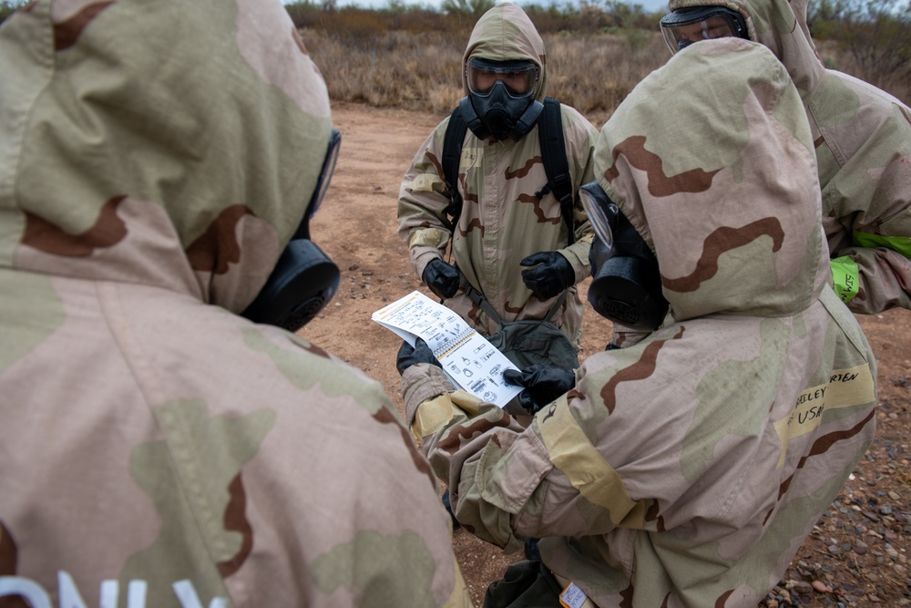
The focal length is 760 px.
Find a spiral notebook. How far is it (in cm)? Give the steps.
Pixel: (451, 345)
Edges: (394, 302), (515, 395)
Size in pixels = √((515 − 394)² + (395 − 302)²) = 153 px
Actual size ≈ 28.1 cm
Distance from the camera = focal length × actual size / size in pixels = 760 × 28.1 / 153 = 139.6 cm
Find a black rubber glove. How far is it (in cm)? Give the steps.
Pixel: (540, 384)
Edges: (504, 379), (575, 380)
Size in pixels = √((575 − 504)² + (380 − 379)²) = 71 px
Actual size ≈ 12.9 cm
Distance from the camera = focal length × actual size / size in pixels = 760 × 12.9 / 71 = 138.1 cm
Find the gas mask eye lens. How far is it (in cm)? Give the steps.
Pixel: (325, 173)
Edges: (308, 219), (339, 132)
Size in pixels = √((339 − 308)² + (219 − 132)²) = 92 px
Actual size ≈ 10.2 cm
Distance from the camera = focal length × actual size / size in pixels = 760 × 10.2 / 92 = 84.3 cm
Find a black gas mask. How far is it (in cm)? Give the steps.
Pixel: (300, 267)
Edges: (281, 325), (340, 134)
Size in pixels = √((340 − 281)² + (325 − 134)²) = 200 px
Actual size ≈ 21.6 cm
Distance from the camera = focal length × actual size / size in pixels = 760 × 21.6 / 200 = 82.1 cm
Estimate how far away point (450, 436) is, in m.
1.058
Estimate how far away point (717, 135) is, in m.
0.896
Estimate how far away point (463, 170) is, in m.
1.685
